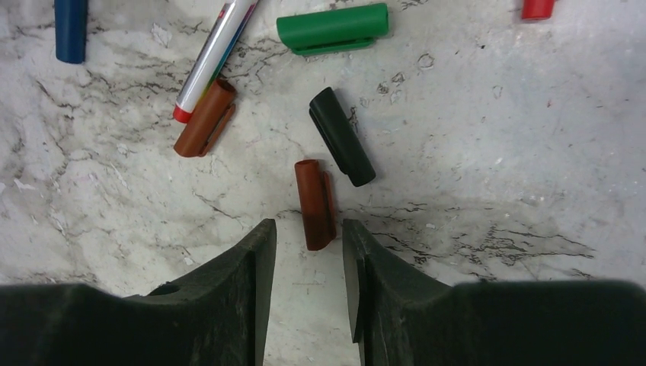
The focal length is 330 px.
1. In which direction, leftward or rightward from the camera, would a sideways sweep of the blue cap at pixel 68,45 bring it into contact with the green cap at pixel 333,30?
Rightward.
2. If the column index for the green cap at pixel 333,30 were accidentally copied from the blue cap at pixel 68,45, would it be too large or too small, with columns numbered left to right?
Too small.
